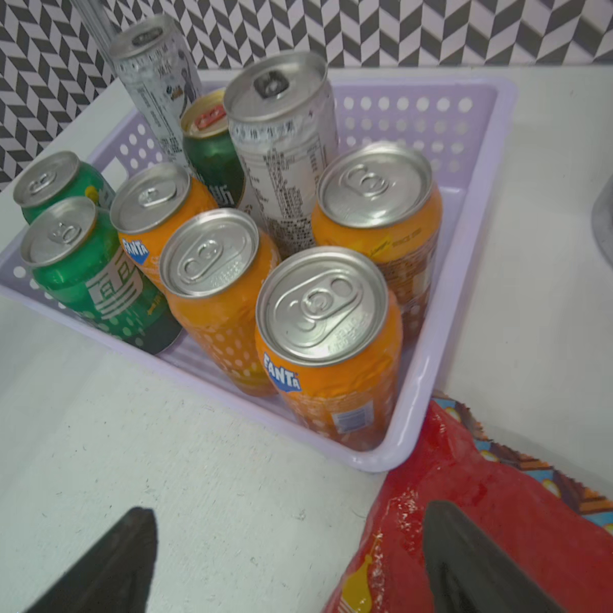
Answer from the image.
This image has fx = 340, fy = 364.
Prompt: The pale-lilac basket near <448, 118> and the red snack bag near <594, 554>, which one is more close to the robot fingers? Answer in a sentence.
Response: The red snack bag is nearest.

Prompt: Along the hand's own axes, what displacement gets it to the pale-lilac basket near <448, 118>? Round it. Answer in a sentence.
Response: Move 0.13 meters right, 0.10 meters up and 0.23 meters forward.

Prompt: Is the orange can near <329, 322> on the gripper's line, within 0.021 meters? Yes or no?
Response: No

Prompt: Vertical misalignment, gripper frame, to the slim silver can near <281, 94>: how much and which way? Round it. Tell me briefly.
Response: Roughly 0.10 meters up.

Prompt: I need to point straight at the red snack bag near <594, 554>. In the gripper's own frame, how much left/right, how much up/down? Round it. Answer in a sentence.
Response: The in-plane displacement from the gripper axis to the red snack bag near <594, 554> amounts to 0.13 meters right and 0.06 meters down.

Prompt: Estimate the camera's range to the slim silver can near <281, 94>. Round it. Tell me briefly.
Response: Somewhere near 0.17 meters.

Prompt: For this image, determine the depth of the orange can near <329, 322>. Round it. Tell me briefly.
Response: 0.14 meters.

